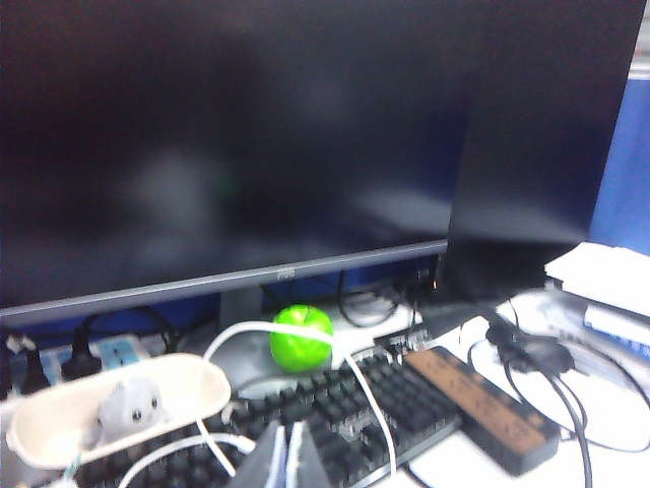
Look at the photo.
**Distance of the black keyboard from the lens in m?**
0.467

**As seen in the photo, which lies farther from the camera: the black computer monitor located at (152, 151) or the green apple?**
green apple

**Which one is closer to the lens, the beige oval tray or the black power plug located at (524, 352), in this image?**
beige oval tray

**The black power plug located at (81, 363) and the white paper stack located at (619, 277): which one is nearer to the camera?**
black power plug

